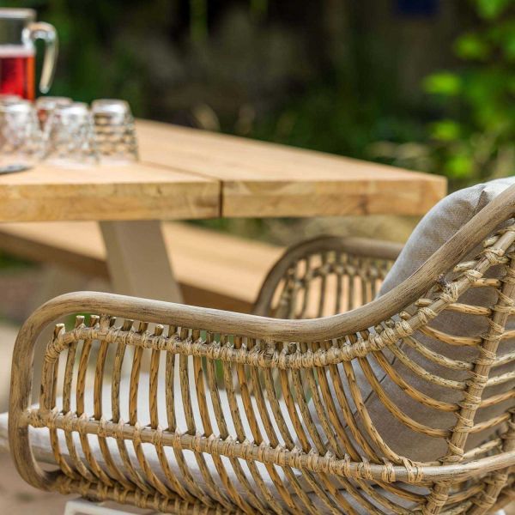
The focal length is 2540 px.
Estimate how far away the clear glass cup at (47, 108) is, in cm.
351.9
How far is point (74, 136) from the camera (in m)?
3.42
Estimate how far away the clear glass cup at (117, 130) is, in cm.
347.1
